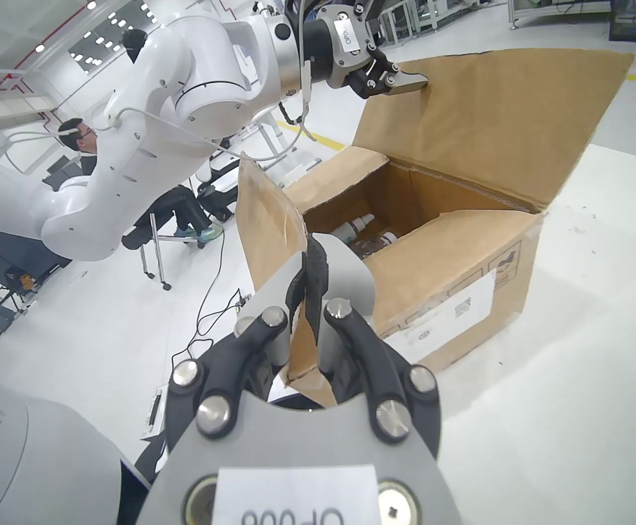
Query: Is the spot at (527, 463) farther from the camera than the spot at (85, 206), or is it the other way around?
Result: spot at (85, 206)
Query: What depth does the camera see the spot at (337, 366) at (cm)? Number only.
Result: 9
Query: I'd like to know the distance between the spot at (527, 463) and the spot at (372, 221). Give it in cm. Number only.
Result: 39
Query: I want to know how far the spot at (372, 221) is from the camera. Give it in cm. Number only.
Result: 47
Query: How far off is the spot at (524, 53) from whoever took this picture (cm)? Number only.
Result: 17
